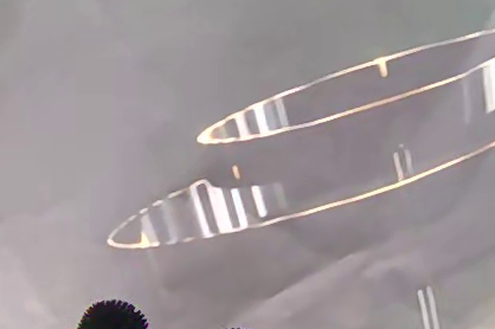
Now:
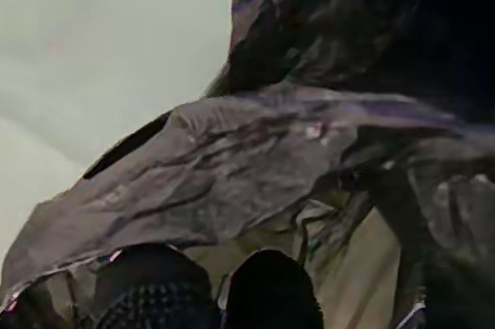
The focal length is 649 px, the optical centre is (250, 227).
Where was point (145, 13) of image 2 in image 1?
out of view
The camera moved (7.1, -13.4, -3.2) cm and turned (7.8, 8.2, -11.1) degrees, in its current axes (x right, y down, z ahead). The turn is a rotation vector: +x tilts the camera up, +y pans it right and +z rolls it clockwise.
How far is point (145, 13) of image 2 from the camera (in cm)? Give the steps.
Match in image 1: out of view, so can't triangulate
Estimated depth ≈ 56.1 cm
